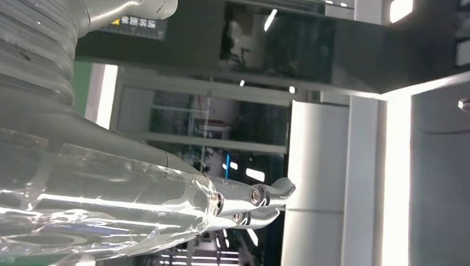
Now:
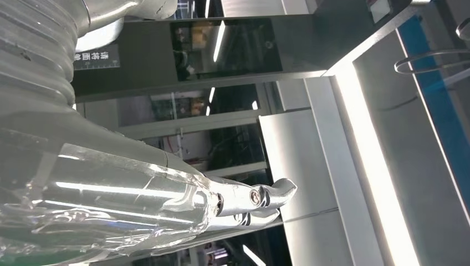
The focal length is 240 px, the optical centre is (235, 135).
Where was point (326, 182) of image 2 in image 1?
[340, 184]
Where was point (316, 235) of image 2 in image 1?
[313, 230]
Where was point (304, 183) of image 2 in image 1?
[317, 178]
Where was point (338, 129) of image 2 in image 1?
[371, 136]
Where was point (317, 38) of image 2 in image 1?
[381, 56]
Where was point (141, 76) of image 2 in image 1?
[182, 55]
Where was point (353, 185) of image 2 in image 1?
[366, 196]
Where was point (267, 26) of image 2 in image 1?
[329, 30]
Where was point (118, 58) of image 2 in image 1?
[165, 31]
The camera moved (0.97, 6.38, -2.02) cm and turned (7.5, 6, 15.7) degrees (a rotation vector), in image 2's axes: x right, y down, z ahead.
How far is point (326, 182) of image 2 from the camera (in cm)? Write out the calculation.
Match in image 1: (340, 184)
Lens distortion: small
Corrected for the turn = (340, 184) rotated by (-7.5, -6, -15.7) degrees = (327, 188)
Shift in y = 188 − 182 = 6 px, too small to triangulate
Depth ≈ 302.5 cm
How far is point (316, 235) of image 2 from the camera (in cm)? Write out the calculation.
Match in image 1: (313, 230)
Lens distortion: small
Corrected for the turn = (313, 230) rotated by (-7.5, -6, -15.7) degrees = (317, 242)
Shift in y = 242 − 235 = 7 px, too small to triangulate
Depth ≈ 284.1 cm
